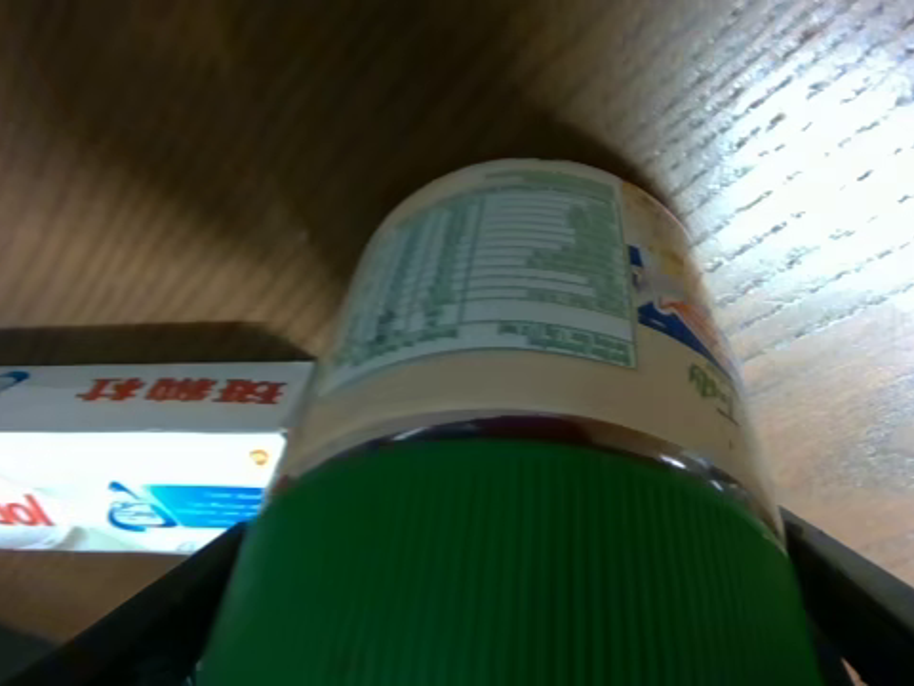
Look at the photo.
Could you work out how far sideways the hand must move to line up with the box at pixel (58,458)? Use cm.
left 9.5 cm
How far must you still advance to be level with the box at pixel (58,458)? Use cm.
about 3.8 cm
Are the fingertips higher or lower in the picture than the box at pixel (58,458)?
lower
